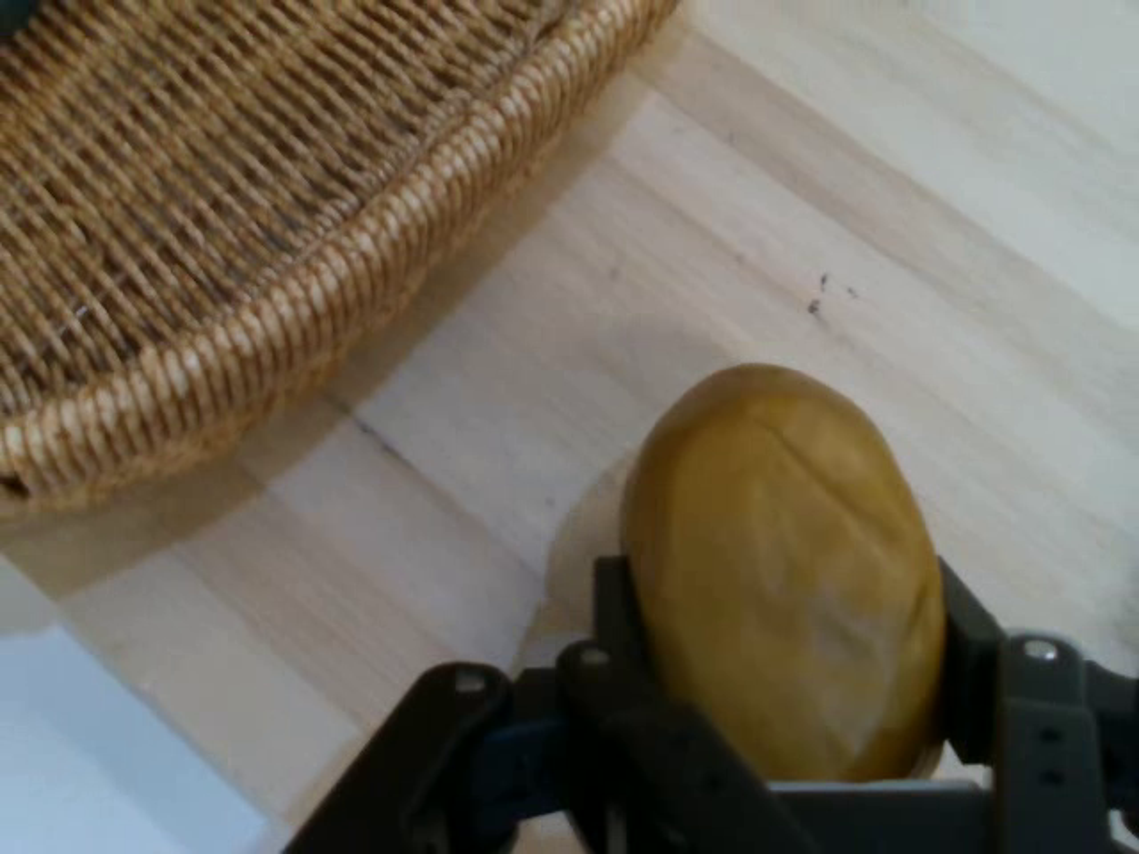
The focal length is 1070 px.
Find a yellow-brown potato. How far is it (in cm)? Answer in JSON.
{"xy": [780, 550], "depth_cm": 15.3}
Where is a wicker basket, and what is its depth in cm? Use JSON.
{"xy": [239, 178], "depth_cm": 25.2}
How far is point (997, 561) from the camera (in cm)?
23.9
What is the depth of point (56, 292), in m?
0.24
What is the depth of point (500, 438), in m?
0.24
